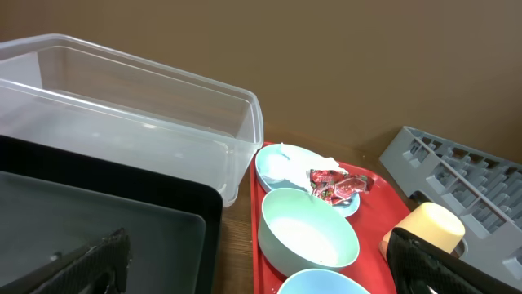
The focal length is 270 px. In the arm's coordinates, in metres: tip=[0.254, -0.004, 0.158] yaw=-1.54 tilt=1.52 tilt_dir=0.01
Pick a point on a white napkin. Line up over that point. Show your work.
White napkin: pixel (280, 166)
Going straight down, the gripper lands: below the picture
Offset right in the picture ≈ 0.082 m
Offset up in the picture ≈ 0.291 m
Picture right, in the arm's axes = (cos(yaw), sin(yaw)) = (cos(-1.54), sin(-1.54)) = (0.031, -1.000)
Picture up, in the arm's axes = (-sin(yaw), cos(yaw)) = (1.000, 0.031)
Move = offset right × picture right + offset up × picture up = 0.082 × (0.031, -1.000) + 0.291 × (1.000, 0.031) = (0.294, -0.073) m
Goal = tip + move = (0.254, -0.004) + (0.294, -0.073) = (0.548, -0.077) m
Distance to move = √(0.294² + (-0.073)²) = 0.303 m
Lined up before the move (within 0.02 m)? 0.303 ≥ 0.02, so no
